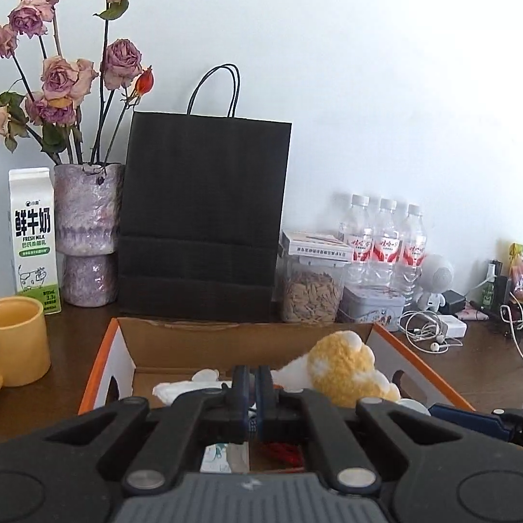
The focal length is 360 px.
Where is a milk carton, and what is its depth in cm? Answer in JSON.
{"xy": [33, 239], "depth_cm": 47.3}
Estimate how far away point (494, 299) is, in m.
0.71
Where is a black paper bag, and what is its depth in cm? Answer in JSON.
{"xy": [202, 215], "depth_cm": 54.8}
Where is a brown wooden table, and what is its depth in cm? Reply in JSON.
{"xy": [14, 412], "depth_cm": 29.7}
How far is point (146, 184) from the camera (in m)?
0.53
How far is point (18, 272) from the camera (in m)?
0.47
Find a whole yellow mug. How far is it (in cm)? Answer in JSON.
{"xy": [9, 345], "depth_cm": 31.9}
